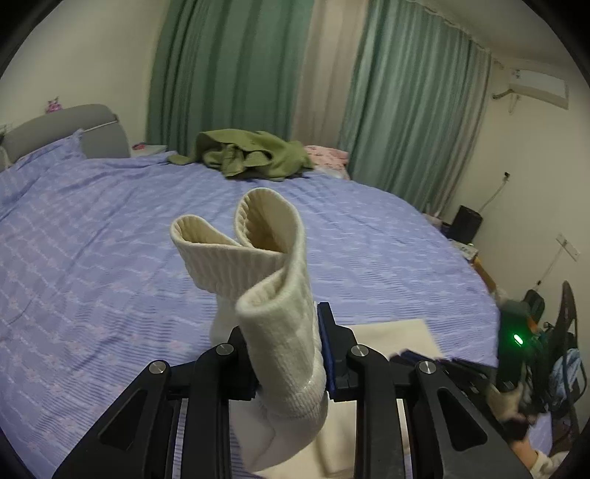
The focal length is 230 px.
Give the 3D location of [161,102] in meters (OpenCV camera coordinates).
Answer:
(-1.160, -1.306, 1.444)

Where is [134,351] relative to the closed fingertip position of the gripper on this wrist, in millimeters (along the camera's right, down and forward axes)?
(-252, 127, 139)

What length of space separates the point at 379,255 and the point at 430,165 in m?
1.91

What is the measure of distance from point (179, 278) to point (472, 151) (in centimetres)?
291.1

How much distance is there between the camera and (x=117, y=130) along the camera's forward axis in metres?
0.94

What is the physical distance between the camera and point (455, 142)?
176.2 cm

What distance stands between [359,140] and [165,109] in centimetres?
174.1

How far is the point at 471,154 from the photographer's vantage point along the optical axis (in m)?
1.82

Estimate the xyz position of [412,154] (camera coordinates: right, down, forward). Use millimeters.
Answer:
(1179, -943, 1867)

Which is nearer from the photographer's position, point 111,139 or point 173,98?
point 111,139

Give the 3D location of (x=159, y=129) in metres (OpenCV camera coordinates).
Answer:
(-1.208, -1.096, 1.591)

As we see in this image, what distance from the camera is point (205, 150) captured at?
1084 millimetres

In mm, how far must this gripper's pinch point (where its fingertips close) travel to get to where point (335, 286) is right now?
376

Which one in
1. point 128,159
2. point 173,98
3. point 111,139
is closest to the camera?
point 128,159

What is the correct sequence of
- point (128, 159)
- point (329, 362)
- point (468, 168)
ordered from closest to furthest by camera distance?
point (329, 362), point (128, 159), point (468, 168)

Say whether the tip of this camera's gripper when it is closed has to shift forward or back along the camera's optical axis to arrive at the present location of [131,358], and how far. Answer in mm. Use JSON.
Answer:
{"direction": "forward", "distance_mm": 128}

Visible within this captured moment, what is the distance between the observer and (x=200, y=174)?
0.95m

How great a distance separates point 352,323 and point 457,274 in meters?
0.58

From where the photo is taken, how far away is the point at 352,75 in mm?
1437

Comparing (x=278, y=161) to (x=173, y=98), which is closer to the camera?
(x=278, y=161)

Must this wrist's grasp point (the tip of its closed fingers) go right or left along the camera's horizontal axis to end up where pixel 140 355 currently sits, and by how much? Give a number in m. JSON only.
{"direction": "left", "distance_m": 0.238}

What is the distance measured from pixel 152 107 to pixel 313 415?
2.33 meters

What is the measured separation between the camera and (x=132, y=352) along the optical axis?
26.7cm

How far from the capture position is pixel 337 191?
1.07 metres

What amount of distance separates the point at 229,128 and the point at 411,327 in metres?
1.96

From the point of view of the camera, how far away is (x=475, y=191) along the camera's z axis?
1891mm

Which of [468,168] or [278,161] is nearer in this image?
[278,161]
